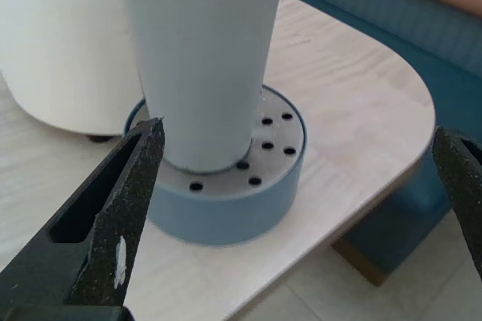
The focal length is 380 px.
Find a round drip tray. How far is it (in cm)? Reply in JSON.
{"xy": [225, 217], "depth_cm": 21.7}
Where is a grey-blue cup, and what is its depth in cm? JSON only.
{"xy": [201, 49], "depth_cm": 16.3}
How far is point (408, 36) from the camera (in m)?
1.08
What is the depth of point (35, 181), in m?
0.26
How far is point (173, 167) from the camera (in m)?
0.22
